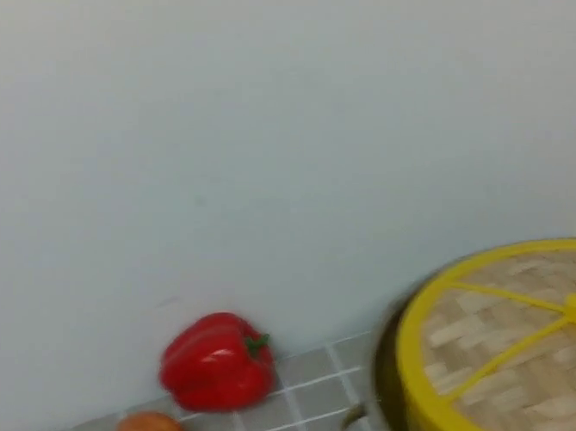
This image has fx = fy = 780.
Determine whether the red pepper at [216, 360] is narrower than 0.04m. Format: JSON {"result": false}
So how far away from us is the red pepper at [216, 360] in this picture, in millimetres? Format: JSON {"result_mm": 591}
